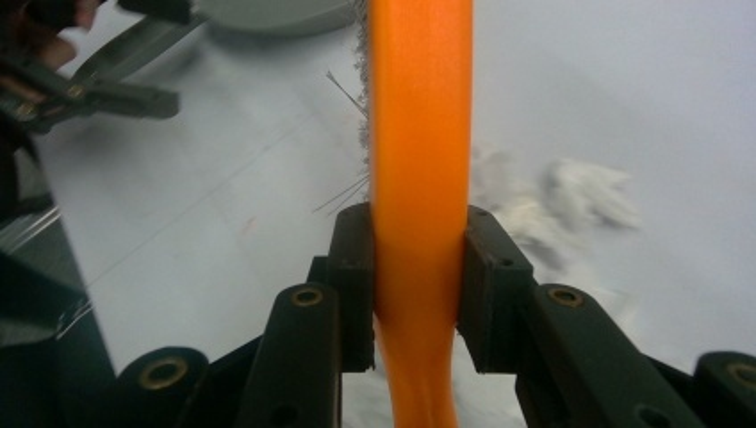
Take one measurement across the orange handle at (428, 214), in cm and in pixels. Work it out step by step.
Physical span ≈ 2.1 cm
Endpoints: (373, 214), (466, 214)
Apparent span = 466 - 373 = 93 px
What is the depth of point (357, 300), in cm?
7.6
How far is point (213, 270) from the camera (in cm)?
24.6
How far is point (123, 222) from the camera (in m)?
0.272
